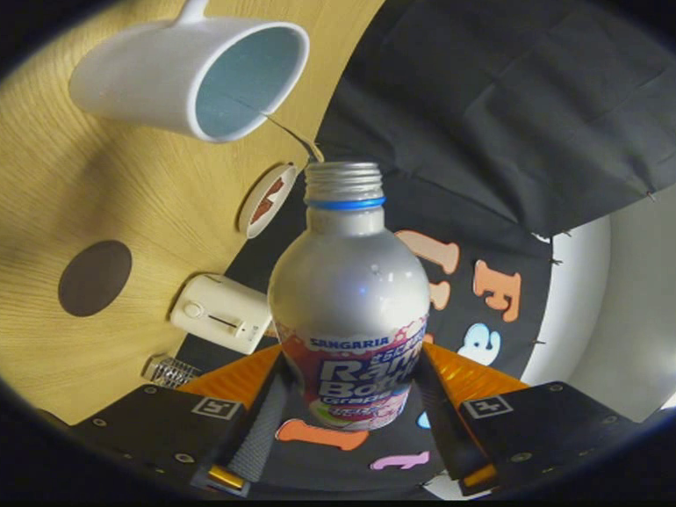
Prompt: The bottle near x=348, y=287: how wide? I need it in centimeters. A rough figure will do.
Response: 6 centimetres.

